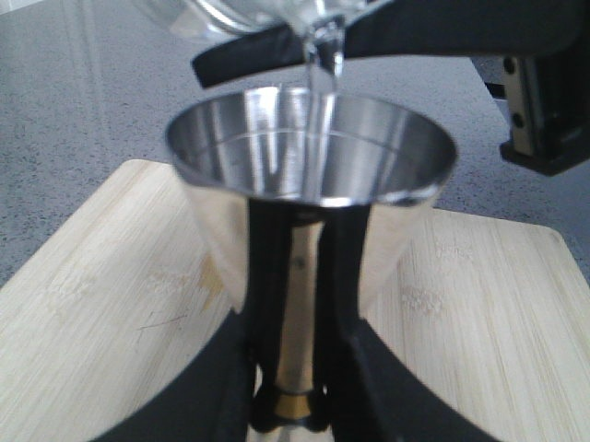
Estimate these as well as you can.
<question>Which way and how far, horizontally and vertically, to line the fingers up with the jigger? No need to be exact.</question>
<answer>0 cm right and 4 cm up to line up with the jigger.</answer>
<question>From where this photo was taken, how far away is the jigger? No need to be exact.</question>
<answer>I'd say 9 cm.</answer>
